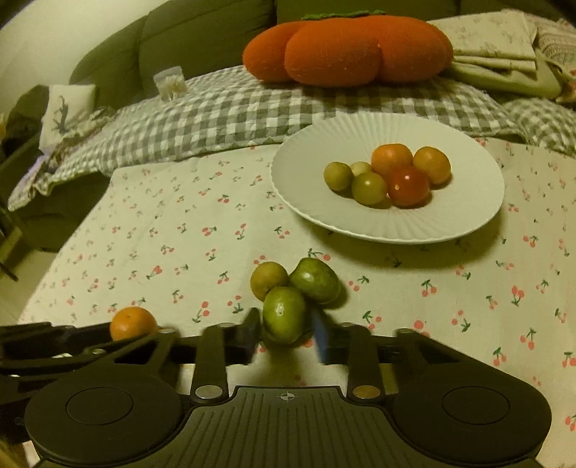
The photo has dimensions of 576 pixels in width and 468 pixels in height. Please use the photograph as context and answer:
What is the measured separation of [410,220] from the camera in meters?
0.187

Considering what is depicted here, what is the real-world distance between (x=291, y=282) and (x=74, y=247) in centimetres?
33.3

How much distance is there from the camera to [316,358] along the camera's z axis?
0.489 ft

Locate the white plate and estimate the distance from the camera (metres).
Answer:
[468,216], 0.159 metres

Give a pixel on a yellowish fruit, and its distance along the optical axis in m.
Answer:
(268, 280), 0.170 m

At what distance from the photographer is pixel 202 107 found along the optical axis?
0.371m

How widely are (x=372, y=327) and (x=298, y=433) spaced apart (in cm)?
12.2

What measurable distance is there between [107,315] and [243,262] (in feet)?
0.461

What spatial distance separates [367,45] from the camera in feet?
0.830

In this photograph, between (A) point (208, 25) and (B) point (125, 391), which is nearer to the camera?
(B) point (125, 391)

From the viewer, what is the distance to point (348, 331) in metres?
0.095

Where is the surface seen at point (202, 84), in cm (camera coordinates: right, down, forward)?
(-23.6, -44.5, 60.3)

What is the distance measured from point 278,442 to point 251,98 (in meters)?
0.409

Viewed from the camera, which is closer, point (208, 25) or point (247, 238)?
point (247, 238)

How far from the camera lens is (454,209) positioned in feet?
0.586

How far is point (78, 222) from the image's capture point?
0.600 metres

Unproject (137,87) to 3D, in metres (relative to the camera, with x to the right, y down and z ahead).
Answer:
(-0.612, -0.651, 0.813)

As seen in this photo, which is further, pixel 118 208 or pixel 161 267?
pixel 118 208

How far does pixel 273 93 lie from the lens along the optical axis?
13.65 inches
